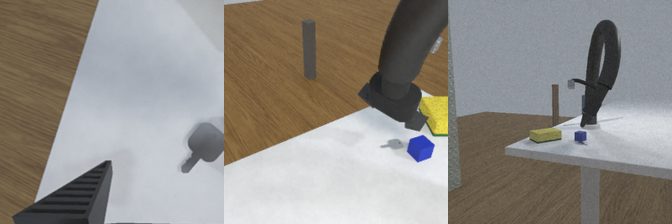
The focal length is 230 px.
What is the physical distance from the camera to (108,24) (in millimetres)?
215

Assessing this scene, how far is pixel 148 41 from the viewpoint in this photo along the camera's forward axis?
20.0 centimetres

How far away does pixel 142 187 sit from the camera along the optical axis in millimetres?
207

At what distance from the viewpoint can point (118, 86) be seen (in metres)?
0.213

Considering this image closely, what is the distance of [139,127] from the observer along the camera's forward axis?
0.206 metres

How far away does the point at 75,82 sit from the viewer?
0.758 ft

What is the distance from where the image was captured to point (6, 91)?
3.982 ft

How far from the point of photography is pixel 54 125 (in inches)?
43.90

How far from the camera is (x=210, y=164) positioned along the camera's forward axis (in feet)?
0.599
